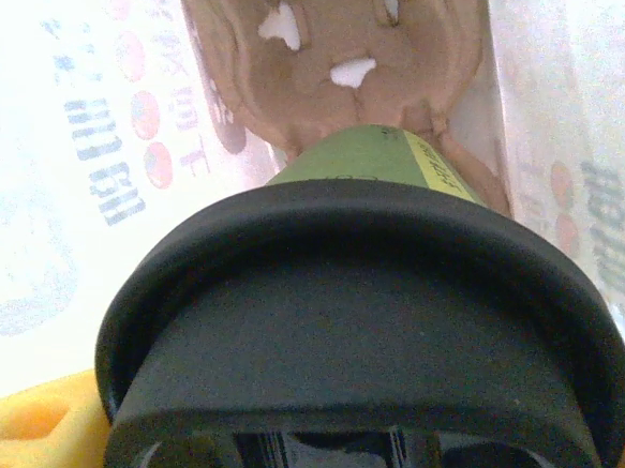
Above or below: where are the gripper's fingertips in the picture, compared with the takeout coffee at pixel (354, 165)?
In the picture, the gripper's fingertips are below the takeout coffee at pixel (354, 165).
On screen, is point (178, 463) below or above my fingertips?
In the image, point (178, 463) is below the fingertips.
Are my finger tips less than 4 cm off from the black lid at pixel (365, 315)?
nope
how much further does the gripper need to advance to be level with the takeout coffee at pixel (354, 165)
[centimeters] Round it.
Looks like 3 cm.
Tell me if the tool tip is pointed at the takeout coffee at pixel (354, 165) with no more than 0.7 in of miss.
nope
